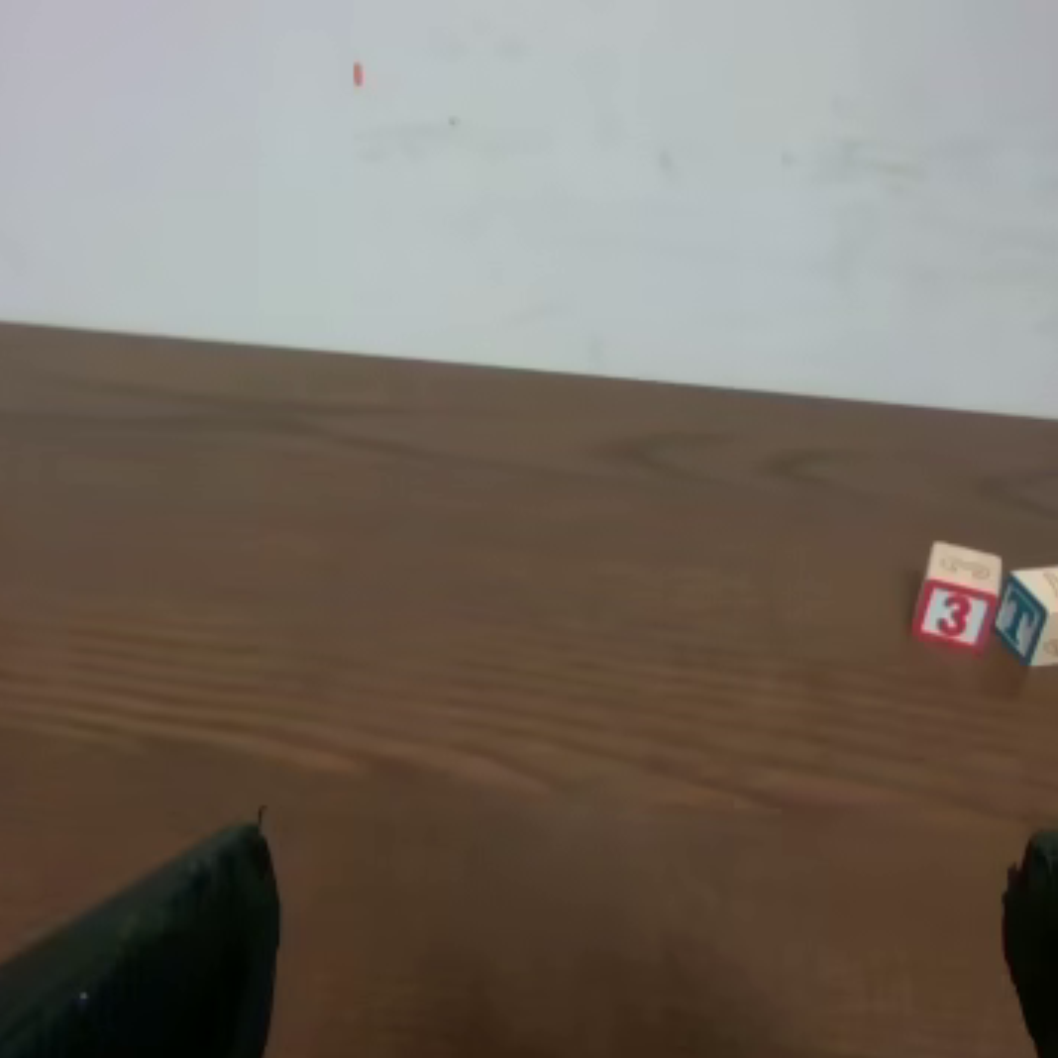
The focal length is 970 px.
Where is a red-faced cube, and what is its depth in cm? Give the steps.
Position in the image: (958, 595)
Edge pixels: (947, 642), (971, 549)
Apparent span = √((971 - 947)² + (642 - 549)²) = 96 px
Real span ≈ 4.0 cm
Depth = focal length × real span / apparent span = 970 × 4.0 / 96 = 40.4 cm
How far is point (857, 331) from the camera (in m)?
0.58
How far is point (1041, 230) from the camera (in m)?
0.54
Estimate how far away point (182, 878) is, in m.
0.08
